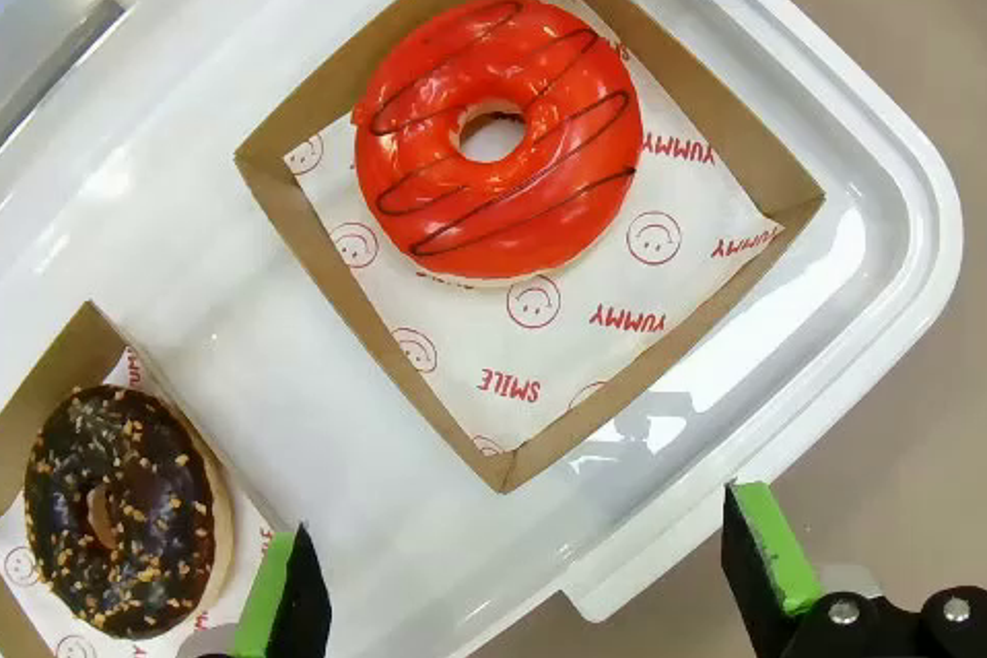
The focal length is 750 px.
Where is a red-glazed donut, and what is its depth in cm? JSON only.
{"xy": [520, 215], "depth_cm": 21.6}
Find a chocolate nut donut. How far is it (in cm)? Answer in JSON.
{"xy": [124, 504], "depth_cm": 21.7}
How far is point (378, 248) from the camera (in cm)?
25.6
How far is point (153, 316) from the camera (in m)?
0.267
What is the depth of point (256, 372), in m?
0.257
